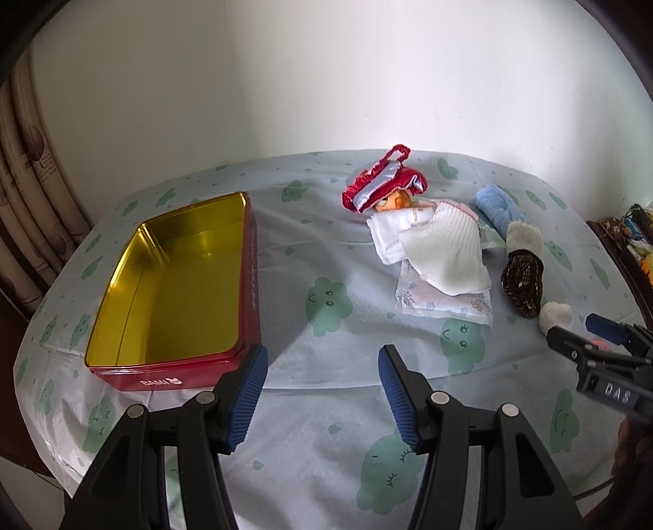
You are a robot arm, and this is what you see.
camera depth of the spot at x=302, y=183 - 405 millimeters.
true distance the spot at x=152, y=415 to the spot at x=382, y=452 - 150 millimeters.
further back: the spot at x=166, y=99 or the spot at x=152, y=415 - The spot at x=166, y=99.
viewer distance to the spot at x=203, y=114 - 404 millimeters.
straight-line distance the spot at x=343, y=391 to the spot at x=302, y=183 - 342 millimeters.
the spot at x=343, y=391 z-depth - 180 millimeters.
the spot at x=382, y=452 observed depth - 144 millimeters.
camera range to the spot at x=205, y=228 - 336 millimeters.
